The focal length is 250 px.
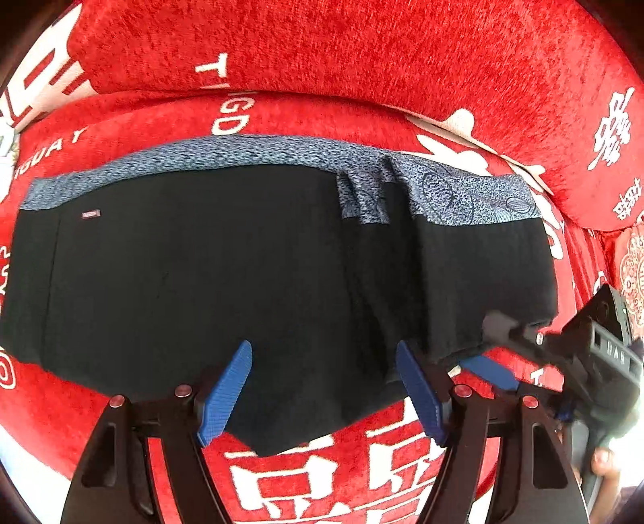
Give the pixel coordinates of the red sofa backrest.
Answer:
(322,44)

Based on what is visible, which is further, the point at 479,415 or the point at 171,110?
the point at 171,110

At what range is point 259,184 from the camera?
161 mm

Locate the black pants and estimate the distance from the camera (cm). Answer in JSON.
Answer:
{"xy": [226, 274], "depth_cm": 14.7}

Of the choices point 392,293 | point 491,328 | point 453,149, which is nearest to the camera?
point 491,328

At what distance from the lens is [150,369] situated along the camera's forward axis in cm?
12.5

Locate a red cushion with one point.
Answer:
(596, 133)

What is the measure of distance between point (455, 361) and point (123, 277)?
24.5 centimetres

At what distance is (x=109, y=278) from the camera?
0.430 feet

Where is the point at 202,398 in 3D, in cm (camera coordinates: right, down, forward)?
(-4.1, 4.3, 7.1)

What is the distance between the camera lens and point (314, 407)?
0.138 metres

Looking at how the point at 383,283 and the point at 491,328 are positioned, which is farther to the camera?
the point at 383,283

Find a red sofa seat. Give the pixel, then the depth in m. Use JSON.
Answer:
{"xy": [362, 456], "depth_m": 0.157}

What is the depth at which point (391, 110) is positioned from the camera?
24.3 cm

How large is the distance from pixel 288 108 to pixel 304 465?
32.1 centimetres

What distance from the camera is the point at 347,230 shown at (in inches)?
6.53

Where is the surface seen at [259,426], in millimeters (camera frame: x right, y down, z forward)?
(-40, 95, 131)

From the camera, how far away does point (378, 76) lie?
0.581ft

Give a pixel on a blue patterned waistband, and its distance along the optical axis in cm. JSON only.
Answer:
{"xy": [258, 151], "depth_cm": 16.0}

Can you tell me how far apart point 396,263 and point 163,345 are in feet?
0.529

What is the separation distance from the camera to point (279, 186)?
163mm

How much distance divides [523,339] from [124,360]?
9.82 inches
